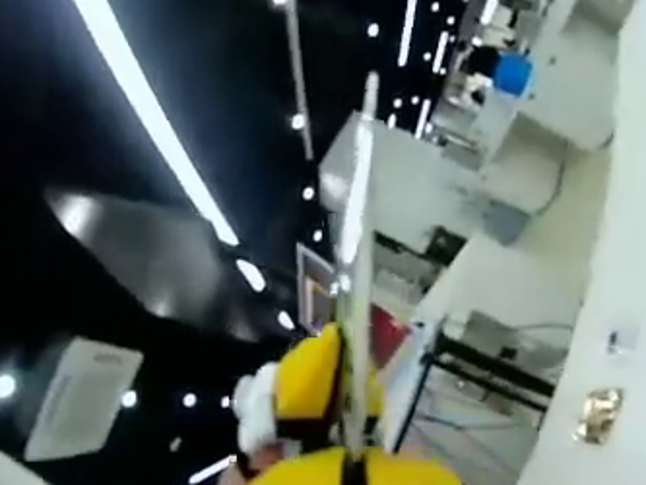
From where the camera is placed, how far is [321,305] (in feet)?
2.511

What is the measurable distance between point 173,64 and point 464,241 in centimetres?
351.1

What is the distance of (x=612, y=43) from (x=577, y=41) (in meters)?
0.324

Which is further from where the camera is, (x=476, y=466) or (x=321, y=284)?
(x=476, y=466)

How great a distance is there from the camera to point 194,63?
258.6 centimetres

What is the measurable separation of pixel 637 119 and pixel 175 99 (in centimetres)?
275.2

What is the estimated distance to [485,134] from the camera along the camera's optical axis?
3256 mm

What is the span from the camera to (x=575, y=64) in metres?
1.986

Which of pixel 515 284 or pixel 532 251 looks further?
pixel 532 251

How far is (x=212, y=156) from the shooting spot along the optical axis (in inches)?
129.23

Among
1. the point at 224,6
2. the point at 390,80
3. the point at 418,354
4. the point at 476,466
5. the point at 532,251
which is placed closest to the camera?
the point at 418,354

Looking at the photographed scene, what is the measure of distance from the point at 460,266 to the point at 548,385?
53.58 inches

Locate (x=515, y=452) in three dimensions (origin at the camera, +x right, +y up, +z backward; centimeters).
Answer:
(84.7, -93.4, -148.5)

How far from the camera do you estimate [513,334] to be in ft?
6.117

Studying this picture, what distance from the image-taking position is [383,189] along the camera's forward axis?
4672mm

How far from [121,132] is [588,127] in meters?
3.080

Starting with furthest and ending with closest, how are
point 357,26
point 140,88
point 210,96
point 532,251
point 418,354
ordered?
point 357,26 > point 532,251 > point 210,96 > point 140,88 > point 418,354

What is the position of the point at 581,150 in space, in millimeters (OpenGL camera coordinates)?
(2161, 826, -2882)

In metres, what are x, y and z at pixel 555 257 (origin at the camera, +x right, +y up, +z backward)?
(1.686, -0.085, -2.608)

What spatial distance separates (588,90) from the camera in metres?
2.057

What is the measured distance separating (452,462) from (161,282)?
1.490 meters

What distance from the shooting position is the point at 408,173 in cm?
453.5

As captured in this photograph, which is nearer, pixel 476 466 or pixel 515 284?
pixel 476 466
